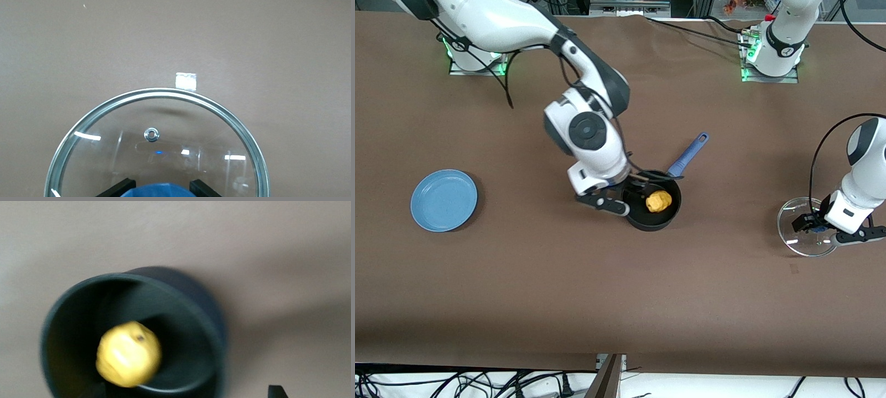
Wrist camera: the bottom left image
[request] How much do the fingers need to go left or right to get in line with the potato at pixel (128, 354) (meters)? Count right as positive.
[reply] -0.068
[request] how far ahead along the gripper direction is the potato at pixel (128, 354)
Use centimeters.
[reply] 11.1
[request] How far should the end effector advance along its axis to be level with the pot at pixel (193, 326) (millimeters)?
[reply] 145
